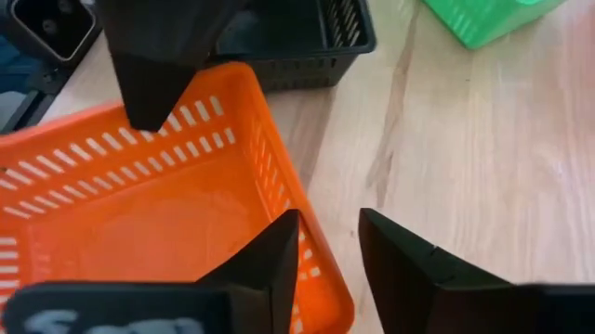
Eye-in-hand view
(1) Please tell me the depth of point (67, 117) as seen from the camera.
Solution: About 12.2cm
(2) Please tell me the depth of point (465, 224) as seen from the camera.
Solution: About 18.2cm
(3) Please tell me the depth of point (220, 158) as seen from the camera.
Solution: About 18.5cm
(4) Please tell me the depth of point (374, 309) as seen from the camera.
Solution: About 16.4cm
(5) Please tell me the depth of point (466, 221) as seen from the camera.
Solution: About 18.3cm
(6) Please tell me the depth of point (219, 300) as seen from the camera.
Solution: About 3.5cm
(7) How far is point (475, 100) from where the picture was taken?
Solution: About 21.4cm
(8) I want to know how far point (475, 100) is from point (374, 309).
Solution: About 15.9cm
